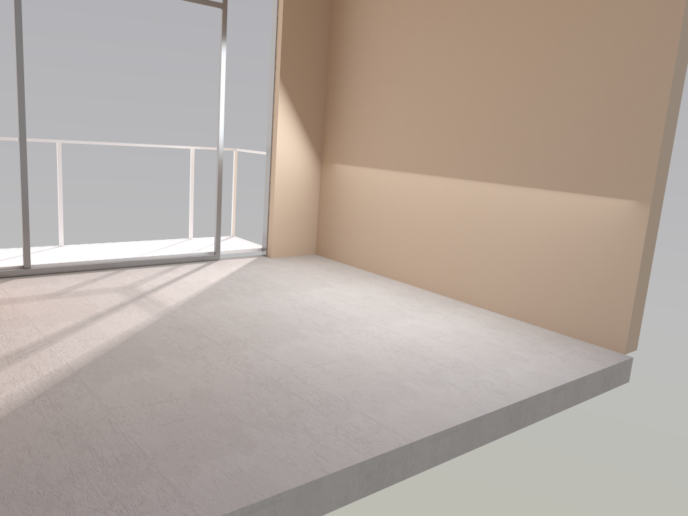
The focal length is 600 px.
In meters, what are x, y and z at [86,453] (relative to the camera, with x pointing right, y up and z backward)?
(-1.02, -0.78, -2.36)

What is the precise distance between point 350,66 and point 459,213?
202 cm

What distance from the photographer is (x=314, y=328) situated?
410 cm

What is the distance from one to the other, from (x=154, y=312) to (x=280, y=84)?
9.23 feet

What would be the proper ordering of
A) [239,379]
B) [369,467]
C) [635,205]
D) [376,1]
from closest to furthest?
1. [369,467]
2. [239,379]
3. [635,205]
4. [376,1]

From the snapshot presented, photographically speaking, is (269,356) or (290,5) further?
(290,5)

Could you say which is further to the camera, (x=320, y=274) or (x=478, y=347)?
(x=320, y=274)

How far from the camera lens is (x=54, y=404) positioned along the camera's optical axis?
9.03 ft

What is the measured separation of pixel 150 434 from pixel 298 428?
0.64m

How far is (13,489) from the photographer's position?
2.11 metres

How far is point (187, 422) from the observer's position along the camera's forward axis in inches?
105

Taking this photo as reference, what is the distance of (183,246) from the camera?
20.1 ft

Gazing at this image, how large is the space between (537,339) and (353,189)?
8.44 feet

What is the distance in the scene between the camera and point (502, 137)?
15.2 feet

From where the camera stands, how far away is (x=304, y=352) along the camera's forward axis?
3629 millimetres

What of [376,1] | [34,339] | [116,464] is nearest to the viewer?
[116,464]

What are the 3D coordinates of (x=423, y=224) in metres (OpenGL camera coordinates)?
(0.71, 0.30, -5.34)

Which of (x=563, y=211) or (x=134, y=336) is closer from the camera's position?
(x=134, y=336)

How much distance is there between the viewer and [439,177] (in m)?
5.15

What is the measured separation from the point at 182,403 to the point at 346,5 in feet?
14.8

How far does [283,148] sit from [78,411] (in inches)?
153

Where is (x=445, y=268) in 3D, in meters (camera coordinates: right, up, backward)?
(0.88, -0.09, -5.17)

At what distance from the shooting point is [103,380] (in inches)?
120
